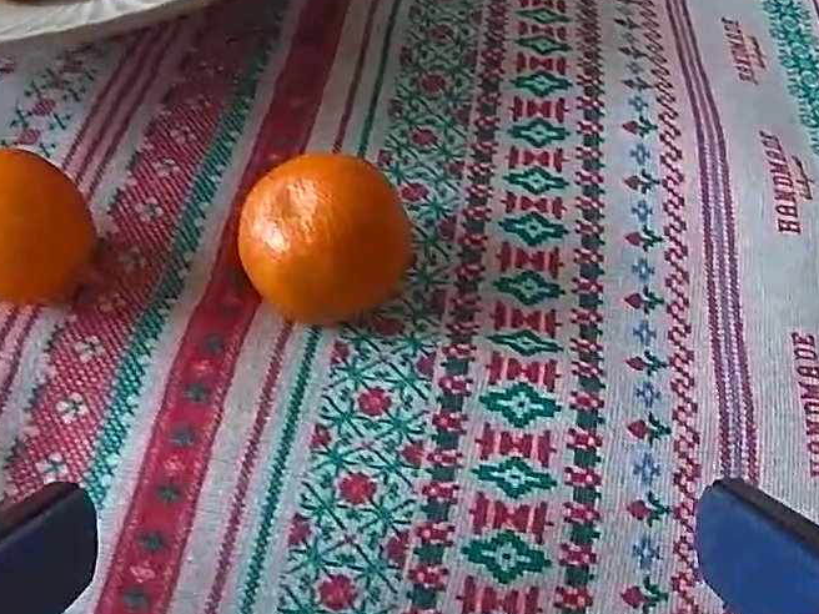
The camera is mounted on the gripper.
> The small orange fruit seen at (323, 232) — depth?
19 centimeters
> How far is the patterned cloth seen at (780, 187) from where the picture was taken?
23 centimeters
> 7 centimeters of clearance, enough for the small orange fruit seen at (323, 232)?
Yes
